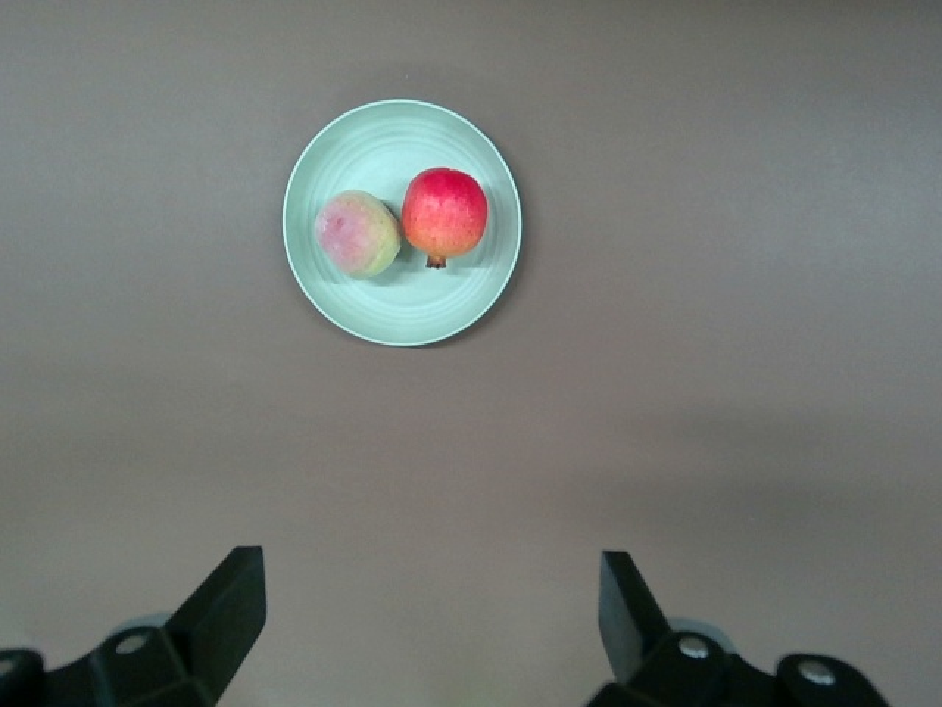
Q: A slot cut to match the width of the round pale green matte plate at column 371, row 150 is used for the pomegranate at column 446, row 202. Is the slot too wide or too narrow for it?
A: too wide
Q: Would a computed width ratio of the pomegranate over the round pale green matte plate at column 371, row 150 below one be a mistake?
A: no
